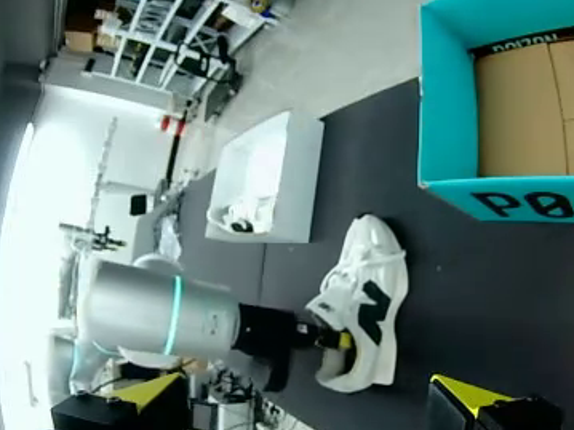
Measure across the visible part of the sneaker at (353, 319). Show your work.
Physical span ≈ 27.7 cm
Edge pixels: (343, 390), (370, 216)
Apparent span = sqrt((370 - 343)^2 + (390 - 216)^2) = 176 px
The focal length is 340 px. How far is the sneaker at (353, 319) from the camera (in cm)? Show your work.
Depth = focal length * physical span / apparent span = 340 * 27.7 / 176 = 53.5 cm
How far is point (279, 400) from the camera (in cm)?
75.9
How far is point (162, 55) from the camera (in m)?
4.225
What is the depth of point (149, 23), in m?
2.855
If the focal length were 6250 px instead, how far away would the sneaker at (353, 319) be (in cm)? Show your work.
Depth = focal length * physical span / apparent span = 6250 * 27.7 / 176 = 983.7 cm
